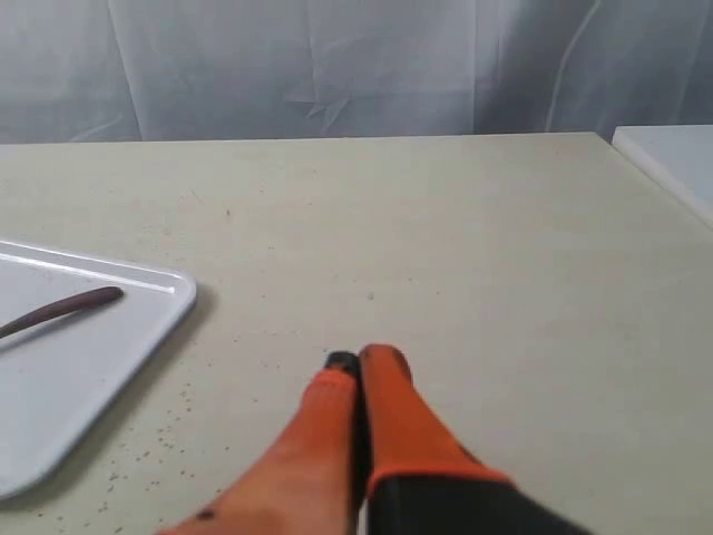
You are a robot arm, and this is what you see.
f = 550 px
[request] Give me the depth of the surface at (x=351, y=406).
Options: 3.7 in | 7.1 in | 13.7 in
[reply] 3.7 in
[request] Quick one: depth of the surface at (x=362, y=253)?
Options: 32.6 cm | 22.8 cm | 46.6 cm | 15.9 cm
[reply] 46.6 cm
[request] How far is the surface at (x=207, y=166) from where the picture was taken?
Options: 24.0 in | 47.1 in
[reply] 24.0 in
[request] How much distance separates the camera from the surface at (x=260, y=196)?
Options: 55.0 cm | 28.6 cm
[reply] 55.0 cm
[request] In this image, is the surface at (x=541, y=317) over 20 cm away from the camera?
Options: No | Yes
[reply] Yes
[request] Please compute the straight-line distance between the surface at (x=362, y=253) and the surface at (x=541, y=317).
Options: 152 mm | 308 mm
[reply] 152 mm
